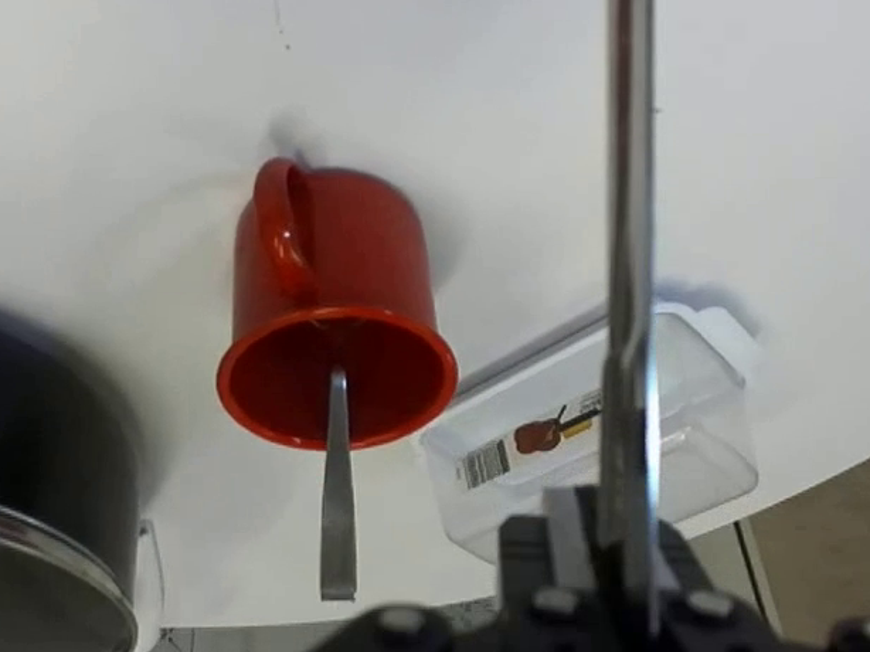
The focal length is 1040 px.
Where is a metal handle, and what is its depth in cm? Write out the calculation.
Location: (337, 510)
Opposite edges: (338, 374), (338, 600)
Apparent span = 600 - 374 = 226 px
Physical span ≈ 9.2 cm
Distance = focal length · physical span / apparent span = 1040 · 9.2 / 226 = 42.3 cm
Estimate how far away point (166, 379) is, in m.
0.507
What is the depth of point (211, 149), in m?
0.393
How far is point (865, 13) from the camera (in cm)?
36.1
